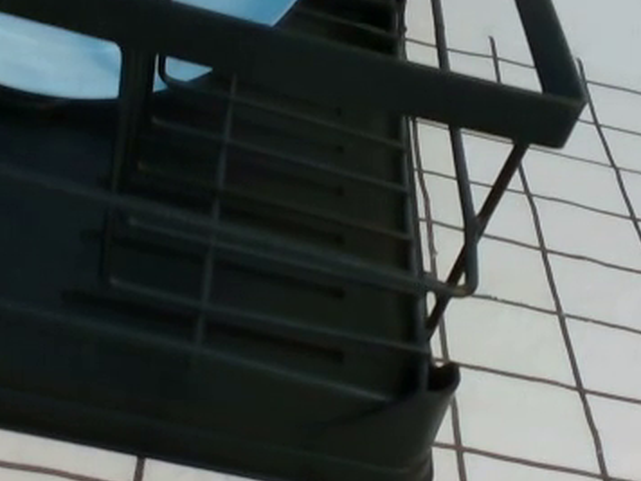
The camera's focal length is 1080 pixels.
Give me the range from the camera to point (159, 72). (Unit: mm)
Roughly 408mm from the viewpoint.
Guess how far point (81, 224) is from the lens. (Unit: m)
Estimated at 0.35m.
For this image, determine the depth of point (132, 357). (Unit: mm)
About 292mm.
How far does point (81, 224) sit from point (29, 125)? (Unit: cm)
5cm or so.
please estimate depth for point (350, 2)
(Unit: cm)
Point (350, 2) sits about 49cm away.
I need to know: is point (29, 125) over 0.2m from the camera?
yep
